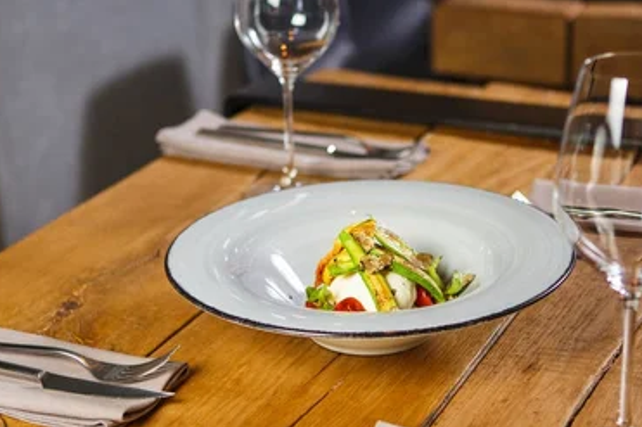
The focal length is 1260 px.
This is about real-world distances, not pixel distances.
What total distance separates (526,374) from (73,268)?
447 millimetres

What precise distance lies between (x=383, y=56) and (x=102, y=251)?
181cm

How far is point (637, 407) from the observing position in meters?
0.87

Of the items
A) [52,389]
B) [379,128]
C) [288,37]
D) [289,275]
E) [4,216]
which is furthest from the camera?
[4,216]

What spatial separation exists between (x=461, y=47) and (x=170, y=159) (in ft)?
4.06

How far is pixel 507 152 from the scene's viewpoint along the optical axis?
1414 mm

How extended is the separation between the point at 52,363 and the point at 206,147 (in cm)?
51

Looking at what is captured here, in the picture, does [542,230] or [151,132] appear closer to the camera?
[542,230]

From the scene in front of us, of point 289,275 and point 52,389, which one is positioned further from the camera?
point 289,275

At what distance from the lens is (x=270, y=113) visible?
1.61 metres

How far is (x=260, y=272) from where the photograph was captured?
41.1 inches

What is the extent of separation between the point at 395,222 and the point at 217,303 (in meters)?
0.25

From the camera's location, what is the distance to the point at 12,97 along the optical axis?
2402 mm

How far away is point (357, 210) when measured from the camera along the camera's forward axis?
1137 mm

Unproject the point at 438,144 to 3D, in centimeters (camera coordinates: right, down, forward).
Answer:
(14, -8, 145)

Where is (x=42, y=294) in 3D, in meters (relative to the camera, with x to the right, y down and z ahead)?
(-0.24, 0.07, 1.10)

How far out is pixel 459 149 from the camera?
1.43 m

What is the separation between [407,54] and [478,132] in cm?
158

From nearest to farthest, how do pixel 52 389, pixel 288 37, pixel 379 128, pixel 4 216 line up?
pixel 52 389, pixel 288 37, pixel 379 128, pixel 4 216

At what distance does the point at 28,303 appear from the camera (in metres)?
1.08

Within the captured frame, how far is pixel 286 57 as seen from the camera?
1.27 metres

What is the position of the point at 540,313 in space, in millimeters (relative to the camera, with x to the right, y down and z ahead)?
(180, 82, 1023)

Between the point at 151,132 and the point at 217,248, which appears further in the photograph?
the point at 151,132
